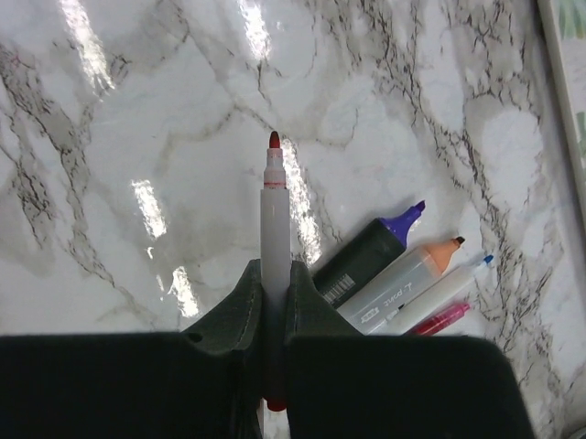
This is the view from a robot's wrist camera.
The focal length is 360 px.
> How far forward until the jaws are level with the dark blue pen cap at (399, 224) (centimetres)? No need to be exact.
That'd be 5 cm.
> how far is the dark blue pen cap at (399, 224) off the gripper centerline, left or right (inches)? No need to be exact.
Looks like 3 in to the right.
